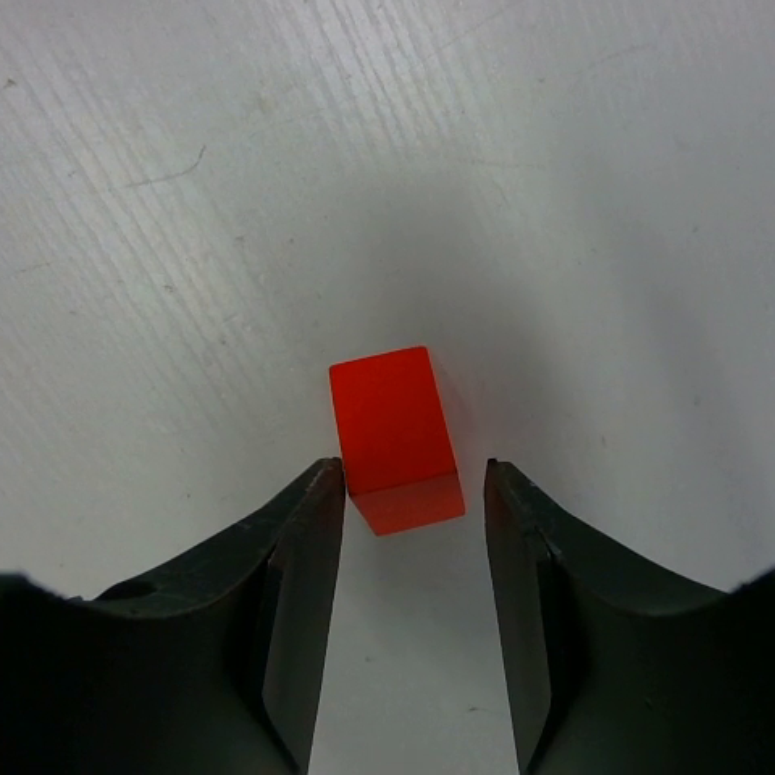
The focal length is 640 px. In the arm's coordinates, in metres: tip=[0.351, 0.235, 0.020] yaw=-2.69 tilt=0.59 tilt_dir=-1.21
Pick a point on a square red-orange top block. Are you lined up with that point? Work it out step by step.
Square red-orange top block: at (396, 451)
Spot straight below the gripper: (411, 473)
Offset right in the picture ≈ -0.003 m
Offset up in the picture ≈ 0.009 m
Picture right, in the arm's axes = (cos(yaw), sin(yaw)) = (cos(-2.69), sin(-2.69)) = (-0.900, -0.436)
Picture up, in the arm's axes = (-sin(yaw), cos(yaw)) = (0.436, -0.900)
Move = offset right × picture right + offset up × picture up = -0.003 × (-0.900, -0.436) + 0.009 × (0.436, -0.900) = (0.007, -0.007) m
Goal = tip + move = (0.351, 0.235) + (0.007, -0.007) = (0.358, 0.228) m
Length of the move = √(0.007² + (-0.007)²) = 0.010 m
Lined up (within 0.02 m)? 0.010 < 0.02, so yes
